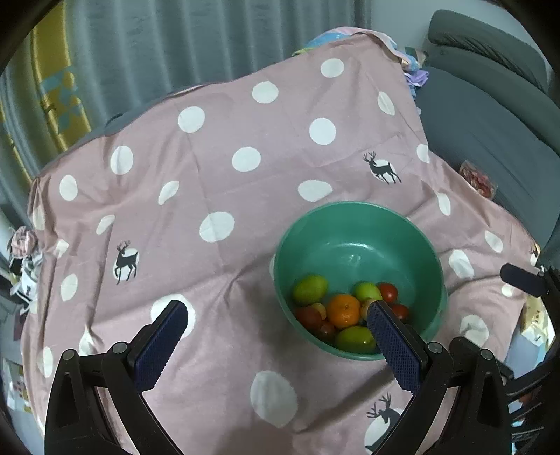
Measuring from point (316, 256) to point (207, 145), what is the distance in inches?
14.60

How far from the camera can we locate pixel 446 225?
0.358 m

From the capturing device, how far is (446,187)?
0.440m

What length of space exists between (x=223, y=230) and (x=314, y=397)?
0.959 ft

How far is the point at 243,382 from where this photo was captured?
212mm

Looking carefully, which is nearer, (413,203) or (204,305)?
(204,305)

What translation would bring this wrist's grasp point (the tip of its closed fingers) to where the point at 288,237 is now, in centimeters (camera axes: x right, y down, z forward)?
(1.2, -3.7, 12.6)

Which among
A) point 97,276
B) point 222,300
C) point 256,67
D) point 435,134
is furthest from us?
point 256,67

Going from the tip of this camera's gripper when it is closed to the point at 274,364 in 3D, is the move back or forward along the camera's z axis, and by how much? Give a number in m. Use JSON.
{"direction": "forward", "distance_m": 0.071}

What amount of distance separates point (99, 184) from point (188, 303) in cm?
41.5

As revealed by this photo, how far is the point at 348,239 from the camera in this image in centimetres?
31.1

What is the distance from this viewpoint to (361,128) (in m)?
0.452

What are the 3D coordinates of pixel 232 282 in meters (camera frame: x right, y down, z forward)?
(-0.058, 0.056, 0.270)

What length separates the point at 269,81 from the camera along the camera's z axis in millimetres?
450

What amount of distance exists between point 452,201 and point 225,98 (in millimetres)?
627

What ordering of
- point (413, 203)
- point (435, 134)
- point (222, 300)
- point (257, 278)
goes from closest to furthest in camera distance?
1. point (222, 300)
2. point (257, 278)
3. point (413, 203)
4. point (435, 134)

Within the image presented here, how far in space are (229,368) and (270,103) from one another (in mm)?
552

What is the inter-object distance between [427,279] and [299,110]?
0.463 m

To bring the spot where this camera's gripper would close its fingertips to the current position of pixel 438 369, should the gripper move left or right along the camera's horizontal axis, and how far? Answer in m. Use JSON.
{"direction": "right", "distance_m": 0.055}

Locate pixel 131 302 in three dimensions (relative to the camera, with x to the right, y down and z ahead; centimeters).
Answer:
(-24.1, 10.3, 28.2)

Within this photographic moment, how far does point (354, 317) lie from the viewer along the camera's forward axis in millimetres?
225

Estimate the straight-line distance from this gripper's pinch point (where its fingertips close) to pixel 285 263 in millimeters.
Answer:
123

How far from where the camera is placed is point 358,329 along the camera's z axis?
8.45 inches

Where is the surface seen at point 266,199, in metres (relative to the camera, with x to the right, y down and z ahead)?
(-0.023, -0.075, 0.407)

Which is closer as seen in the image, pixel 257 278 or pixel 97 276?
pixel 257 278

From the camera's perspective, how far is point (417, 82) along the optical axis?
45.8 cm

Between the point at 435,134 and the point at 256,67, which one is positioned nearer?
the point at 435,134
